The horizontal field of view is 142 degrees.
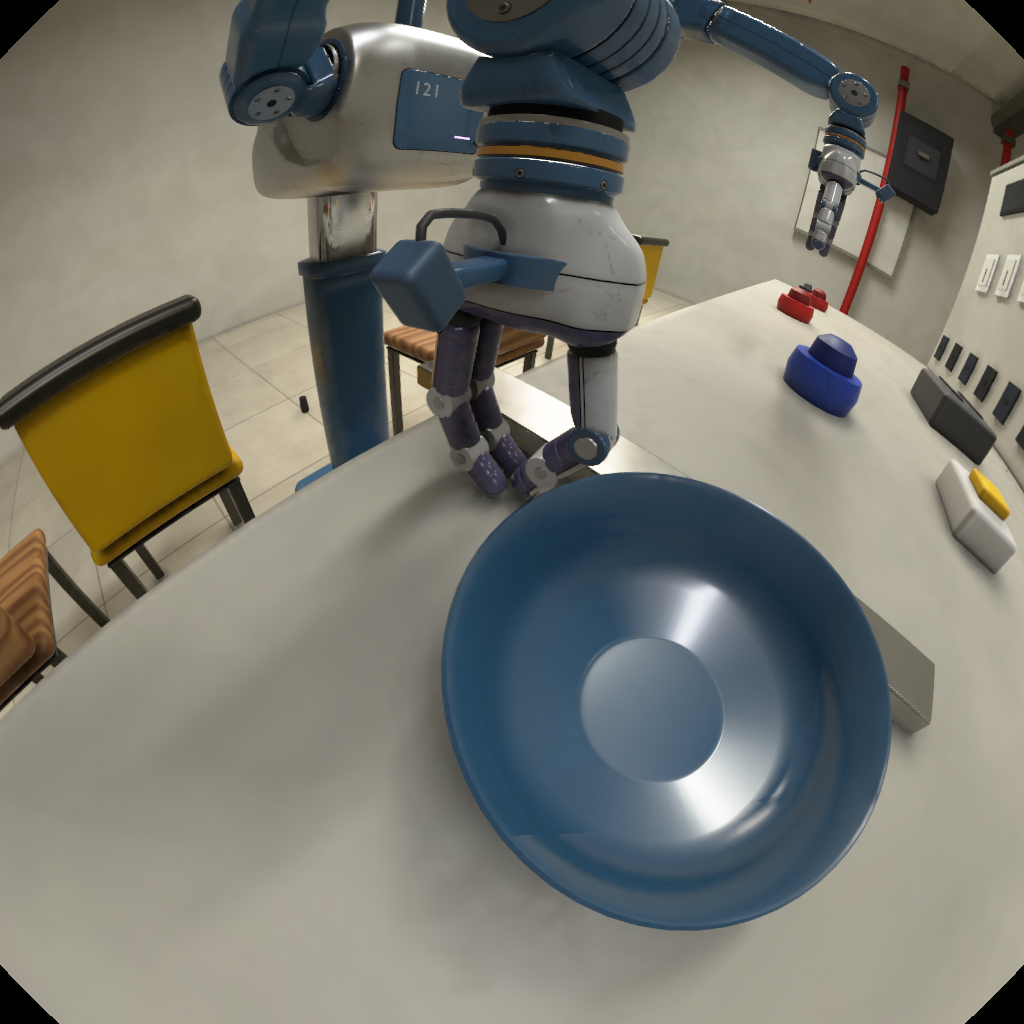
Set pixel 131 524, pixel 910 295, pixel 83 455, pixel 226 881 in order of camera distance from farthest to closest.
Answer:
pixel 910 295, pixel 131 524, pixel 83 455, pixel 226 881

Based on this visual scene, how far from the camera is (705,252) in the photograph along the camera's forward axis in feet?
12.61

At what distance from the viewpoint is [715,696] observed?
0.506 ft

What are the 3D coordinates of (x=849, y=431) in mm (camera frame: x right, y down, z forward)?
(433, -103, 397)

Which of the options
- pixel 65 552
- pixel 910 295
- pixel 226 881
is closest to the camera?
pixel 226 881

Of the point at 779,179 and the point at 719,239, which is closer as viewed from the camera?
the point at 779,179

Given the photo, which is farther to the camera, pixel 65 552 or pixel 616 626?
pixel 65 552

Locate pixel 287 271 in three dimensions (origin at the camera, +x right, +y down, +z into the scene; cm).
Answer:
(-188.3, -201.7, 268.7)

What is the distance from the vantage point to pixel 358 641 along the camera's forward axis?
16.6cm

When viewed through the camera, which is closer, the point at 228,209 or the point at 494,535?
the point at 494,535

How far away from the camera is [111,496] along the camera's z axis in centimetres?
52.7

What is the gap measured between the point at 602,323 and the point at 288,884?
239mm

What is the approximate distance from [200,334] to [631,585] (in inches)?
142.38

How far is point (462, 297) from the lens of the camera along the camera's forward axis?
115mm

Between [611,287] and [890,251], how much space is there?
515.1 cm

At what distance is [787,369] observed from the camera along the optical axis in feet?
1.50

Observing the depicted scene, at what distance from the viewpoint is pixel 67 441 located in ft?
1.33

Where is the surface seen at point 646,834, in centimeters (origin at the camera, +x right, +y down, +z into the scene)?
(4.6, 11.1, 10.6)

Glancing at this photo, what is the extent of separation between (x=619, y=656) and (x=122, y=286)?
3514mm

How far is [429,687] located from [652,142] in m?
5.78

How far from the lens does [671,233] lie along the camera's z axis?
3.96 meters

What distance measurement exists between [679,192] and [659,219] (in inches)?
18.01

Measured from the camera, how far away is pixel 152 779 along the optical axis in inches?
3.89
